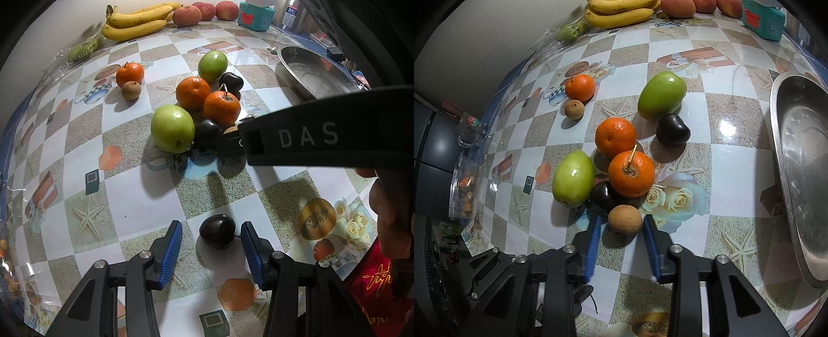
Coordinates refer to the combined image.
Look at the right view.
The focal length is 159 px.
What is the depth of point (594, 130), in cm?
17.3
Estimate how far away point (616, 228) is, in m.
0.117
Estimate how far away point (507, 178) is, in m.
0.226
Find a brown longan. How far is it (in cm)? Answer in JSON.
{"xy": [625, 219], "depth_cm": 11.4}
